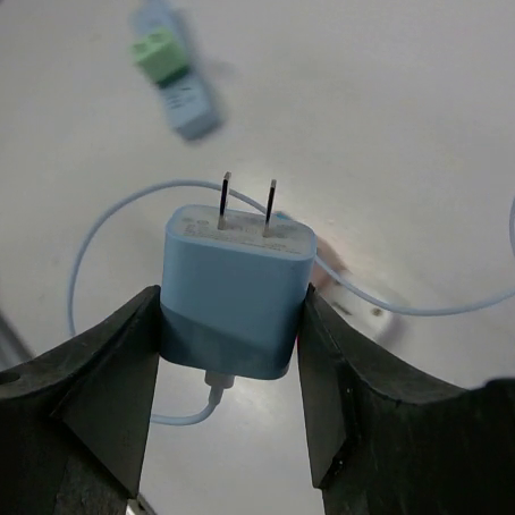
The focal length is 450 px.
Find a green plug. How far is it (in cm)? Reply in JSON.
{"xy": [159, 55], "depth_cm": 40.8}
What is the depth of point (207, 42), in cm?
48.0
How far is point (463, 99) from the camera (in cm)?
36.4
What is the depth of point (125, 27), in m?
0.534
